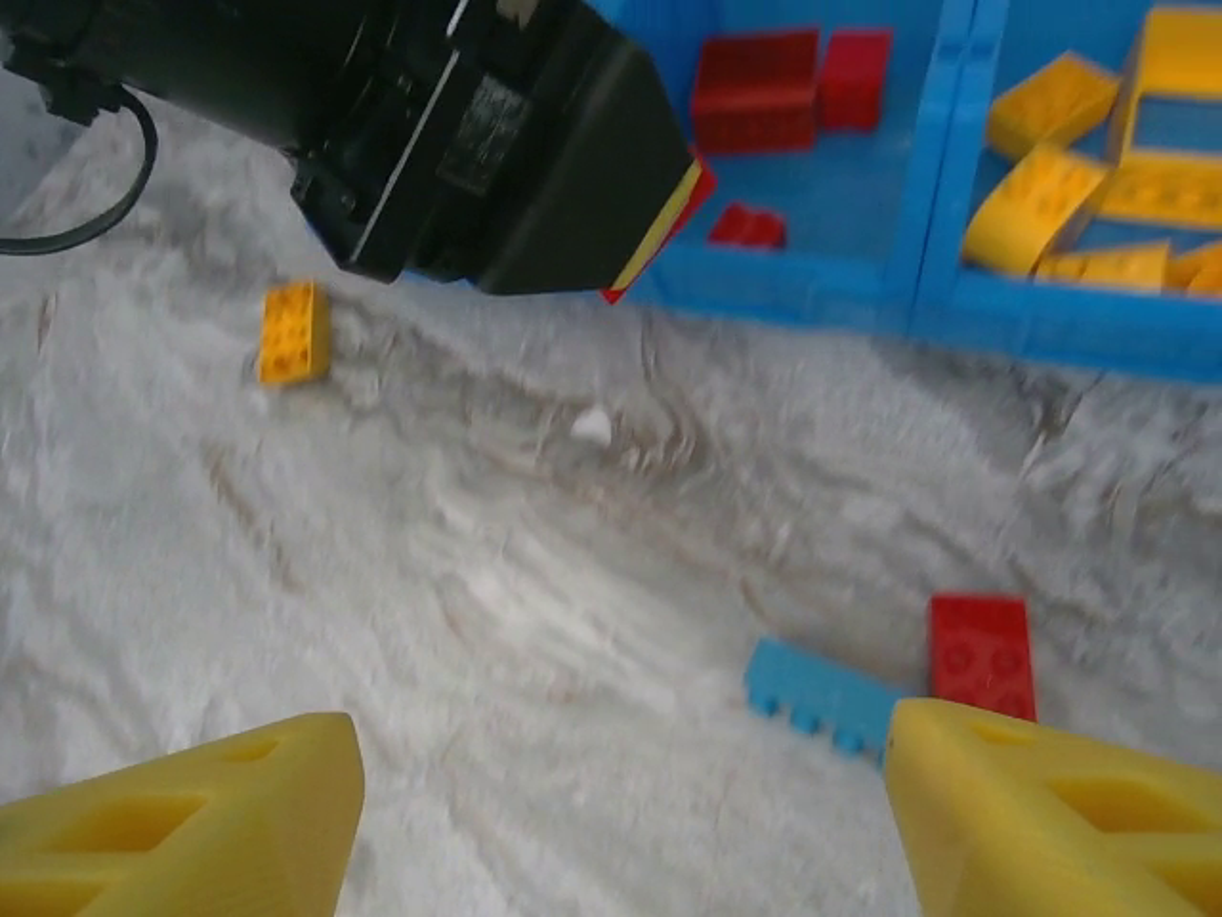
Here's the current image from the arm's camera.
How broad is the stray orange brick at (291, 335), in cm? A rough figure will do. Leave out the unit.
4
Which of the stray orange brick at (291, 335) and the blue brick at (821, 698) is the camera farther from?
stray orange brick
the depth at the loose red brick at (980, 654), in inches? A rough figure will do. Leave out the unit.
10
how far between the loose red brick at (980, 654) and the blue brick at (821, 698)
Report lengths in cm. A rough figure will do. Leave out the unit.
6
